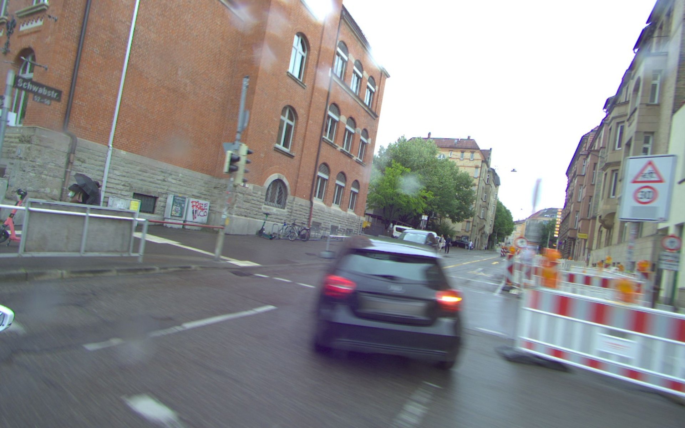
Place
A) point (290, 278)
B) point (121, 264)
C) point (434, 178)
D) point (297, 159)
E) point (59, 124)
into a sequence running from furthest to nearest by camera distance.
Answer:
point (434, 178)
point (297, 159)
point (59, 124)
point (290, 278)
point (121, 264)

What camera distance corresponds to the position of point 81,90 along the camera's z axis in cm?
1280

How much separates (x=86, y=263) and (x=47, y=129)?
26.7 feet

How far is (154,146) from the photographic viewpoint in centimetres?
1547

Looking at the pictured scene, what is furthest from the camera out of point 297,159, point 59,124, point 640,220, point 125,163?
point 297,159

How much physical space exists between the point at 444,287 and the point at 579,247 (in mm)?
48026

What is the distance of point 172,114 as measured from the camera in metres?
16.0

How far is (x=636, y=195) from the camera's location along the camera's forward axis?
11015 mm

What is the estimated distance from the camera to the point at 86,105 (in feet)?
42.6

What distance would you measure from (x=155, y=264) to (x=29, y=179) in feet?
25.0

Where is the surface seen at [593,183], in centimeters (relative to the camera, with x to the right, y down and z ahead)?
(2617, -403, 3688)

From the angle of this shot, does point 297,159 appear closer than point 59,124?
No

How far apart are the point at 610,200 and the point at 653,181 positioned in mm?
18117

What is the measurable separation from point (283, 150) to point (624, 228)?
901 inches

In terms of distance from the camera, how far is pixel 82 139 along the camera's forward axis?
13.0 metres

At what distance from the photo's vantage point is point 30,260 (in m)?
6.50

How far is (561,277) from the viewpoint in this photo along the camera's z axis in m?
10.6

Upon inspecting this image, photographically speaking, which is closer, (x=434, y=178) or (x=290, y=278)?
(x=290, y=278)

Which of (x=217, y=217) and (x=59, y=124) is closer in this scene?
(x=59, y=124)

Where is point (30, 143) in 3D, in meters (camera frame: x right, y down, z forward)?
(-10.47, -2.55, 11.74)

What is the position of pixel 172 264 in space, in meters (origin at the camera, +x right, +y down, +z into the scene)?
(-3.93, 0.89, 8.05)

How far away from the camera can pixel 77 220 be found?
6599 millimetres

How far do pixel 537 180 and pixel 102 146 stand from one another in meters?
15.0
